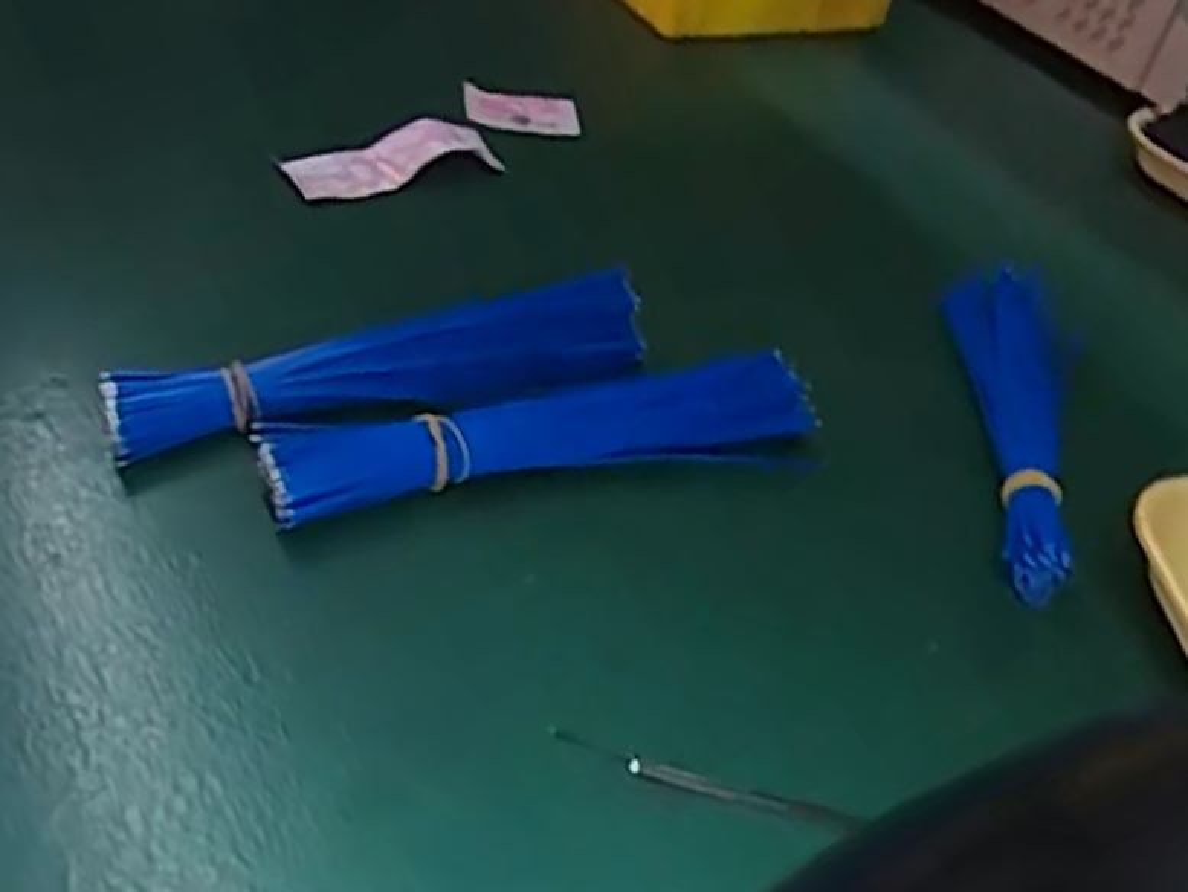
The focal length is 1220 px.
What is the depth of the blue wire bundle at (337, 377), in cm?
44.3
